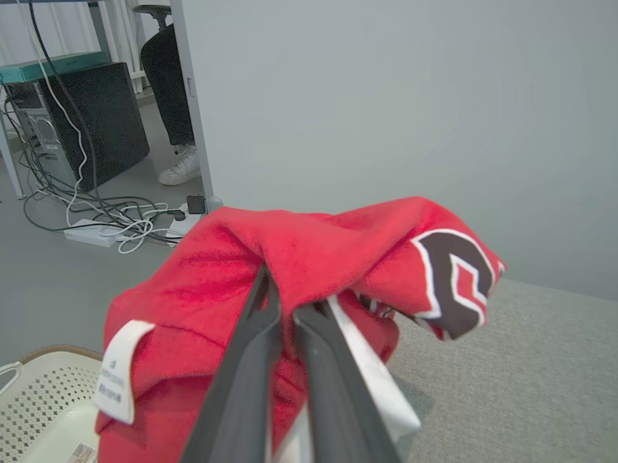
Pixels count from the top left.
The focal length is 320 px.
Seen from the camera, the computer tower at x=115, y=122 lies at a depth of 1464 mm.
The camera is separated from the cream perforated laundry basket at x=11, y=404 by 462 mm.
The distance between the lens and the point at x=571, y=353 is 255 mm.
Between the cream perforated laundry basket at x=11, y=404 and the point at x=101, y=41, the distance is 1577 mm.
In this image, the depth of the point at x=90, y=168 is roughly 1338 mm.
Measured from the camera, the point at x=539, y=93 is 466 mm away.
